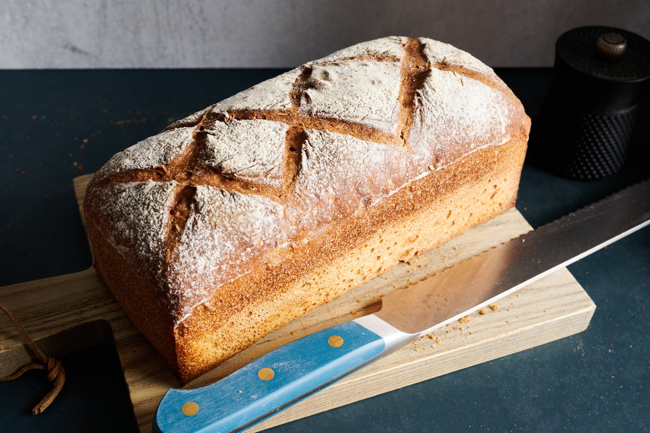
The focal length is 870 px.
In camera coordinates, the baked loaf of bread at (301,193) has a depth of 46.8 cm.
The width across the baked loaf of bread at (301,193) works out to 12.3 cm.
